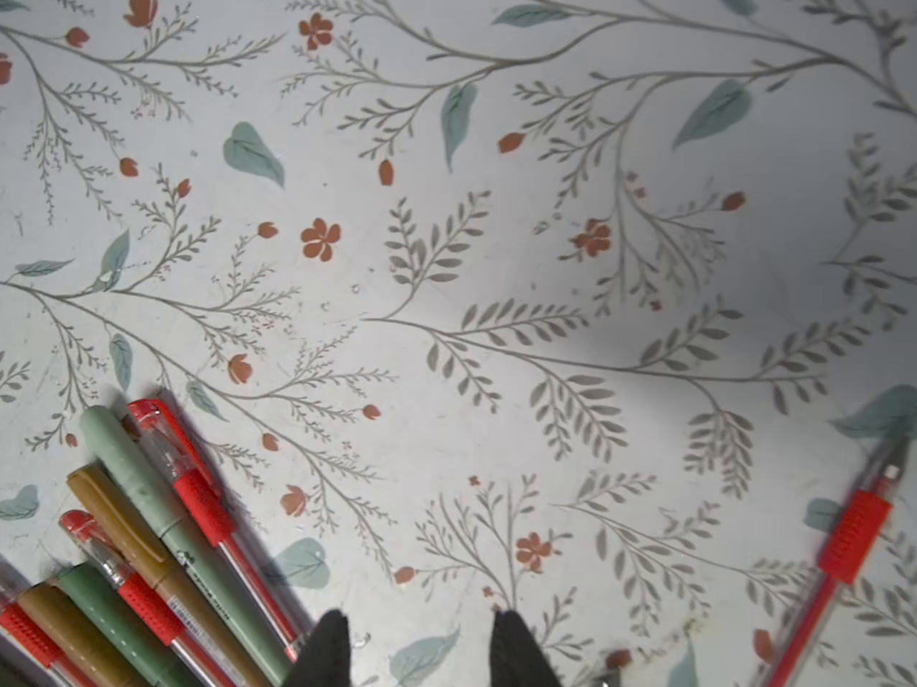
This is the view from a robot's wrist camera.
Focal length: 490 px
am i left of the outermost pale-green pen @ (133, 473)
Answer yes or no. No
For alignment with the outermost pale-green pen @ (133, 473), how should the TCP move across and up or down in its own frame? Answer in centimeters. In gripper coordinates, pointing the fingers straight at the outermost pale-green pen @ (133, 473) calls for a shift of 12.0 cm to the left and 3.6 cm down.
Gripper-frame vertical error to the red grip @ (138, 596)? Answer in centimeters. The gripper's vertical error to the red grip @ (138, 596), expressed in its own frame, is 7.6 cm down.
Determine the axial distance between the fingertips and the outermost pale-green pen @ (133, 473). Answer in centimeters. The remaining forward travel before the fingers are even with the outermost pale-green pen @ (133, 473) is 9.4 cm.
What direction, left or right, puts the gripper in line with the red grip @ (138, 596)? Aligning the TCP with the red grip @ (138, 596) requires a shift to the left.
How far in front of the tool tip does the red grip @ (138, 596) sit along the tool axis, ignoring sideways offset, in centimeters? Counting only the direction the gripper points, the red grip @ (138, 596) is ahead of the jaw tips by 7.2 cm.
